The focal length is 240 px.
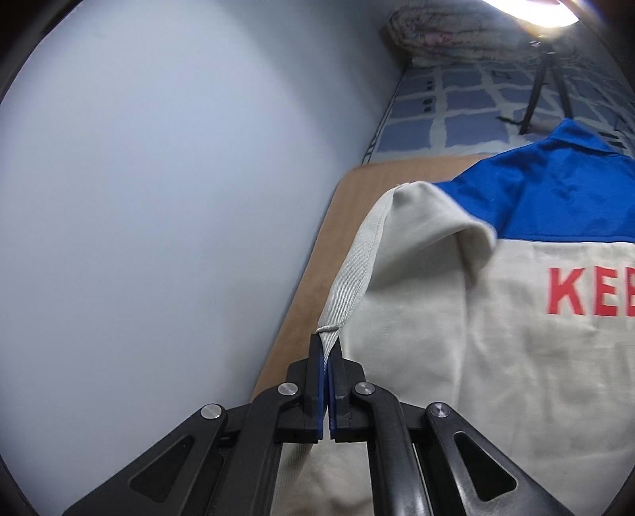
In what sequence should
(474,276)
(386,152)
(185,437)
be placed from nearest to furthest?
1. (185,437)
2. (474,276)
3. (386,152)

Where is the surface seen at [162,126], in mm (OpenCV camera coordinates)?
(-218, -200, 243)

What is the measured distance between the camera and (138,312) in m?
0.239

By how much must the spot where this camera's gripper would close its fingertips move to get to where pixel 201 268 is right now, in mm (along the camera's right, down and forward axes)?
(-167, -40, 188)

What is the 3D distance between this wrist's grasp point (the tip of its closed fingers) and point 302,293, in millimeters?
203

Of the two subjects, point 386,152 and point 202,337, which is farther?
point 386,152

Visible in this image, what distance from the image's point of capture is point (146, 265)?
0.250 m

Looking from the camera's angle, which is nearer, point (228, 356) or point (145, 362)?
point (145, 362)

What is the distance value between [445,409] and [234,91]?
1.452 feet

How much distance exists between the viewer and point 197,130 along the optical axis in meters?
0.286

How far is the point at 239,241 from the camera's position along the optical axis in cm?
36.1

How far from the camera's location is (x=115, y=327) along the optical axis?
212mm

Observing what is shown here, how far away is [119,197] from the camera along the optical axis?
0.213 meters

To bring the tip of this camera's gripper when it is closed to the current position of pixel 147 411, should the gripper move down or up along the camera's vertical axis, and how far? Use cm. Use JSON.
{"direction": "down", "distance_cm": 15.5}

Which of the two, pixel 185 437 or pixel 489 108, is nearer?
pixel 185 437

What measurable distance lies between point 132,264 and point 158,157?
0.145 m

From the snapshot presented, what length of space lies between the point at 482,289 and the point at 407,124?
401 millimetres

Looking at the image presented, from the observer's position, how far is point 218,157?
0.316m

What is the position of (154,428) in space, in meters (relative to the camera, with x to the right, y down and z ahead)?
(-0.232, 0.223, 0.231)

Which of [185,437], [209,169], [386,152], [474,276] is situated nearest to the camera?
[185,437]

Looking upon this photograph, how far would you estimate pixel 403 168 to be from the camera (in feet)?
1.116

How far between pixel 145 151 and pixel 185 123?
3.13 inches

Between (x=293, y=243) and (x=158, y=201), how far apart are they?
0.772ft

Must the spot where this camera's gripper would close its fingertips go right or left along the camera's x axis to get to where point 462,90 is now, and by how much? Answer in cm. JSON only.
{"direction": "right", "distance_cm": 33.9}

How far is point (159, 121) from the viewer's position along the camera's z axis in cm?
23.9

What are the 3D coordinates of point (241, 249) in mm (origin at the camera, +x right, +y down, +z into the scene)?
(-120, -33, 365)

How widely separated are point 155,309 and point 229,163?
234 mm
